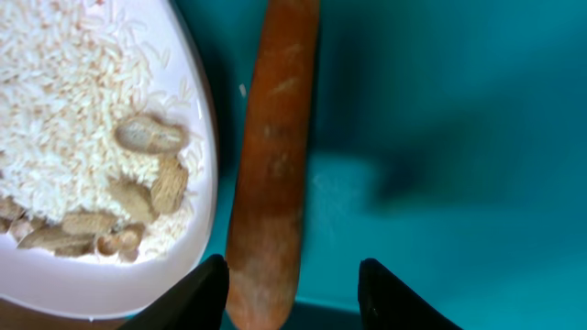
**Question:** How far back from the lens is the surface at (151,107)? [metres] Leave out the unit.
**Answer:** 0.107

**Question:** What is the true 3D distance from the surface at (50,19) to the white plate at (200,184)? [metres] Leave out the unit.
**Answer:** 0.074

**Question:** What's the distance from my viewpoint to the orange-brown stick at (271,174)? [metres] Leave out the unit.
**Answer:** 0.091

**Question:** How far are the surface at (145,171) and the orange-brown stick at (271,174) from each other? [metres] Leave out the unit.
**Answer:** 0.058

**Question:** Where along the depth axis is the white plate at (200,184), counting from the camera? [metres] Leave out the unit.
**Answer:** 0.115

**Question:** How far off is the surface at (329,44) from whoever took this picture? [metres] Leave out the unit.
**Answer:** 0.093

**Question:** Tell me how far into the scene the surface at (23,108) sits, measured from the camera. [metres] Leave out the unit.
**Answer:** 0.109

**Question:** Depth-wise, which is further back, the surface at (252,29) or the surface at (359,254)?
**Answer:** surface at (359,254)

